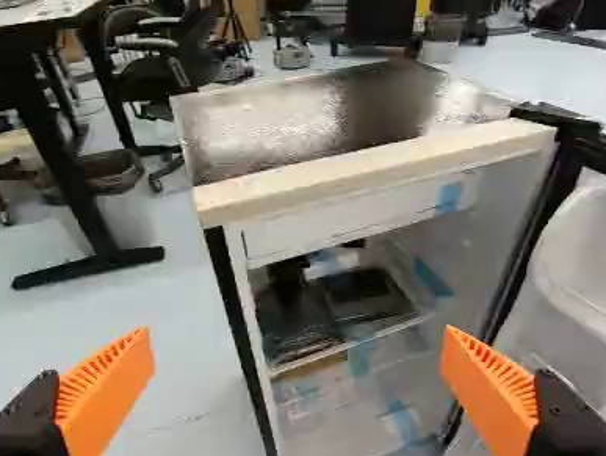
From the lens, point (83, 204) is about 1.23 m away.
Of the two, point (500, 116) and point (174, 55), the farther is point (174, 55).
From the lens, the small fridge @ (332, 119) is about 0.51 m away.
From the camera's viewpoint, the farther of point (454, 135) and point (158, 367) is point (158, 367).
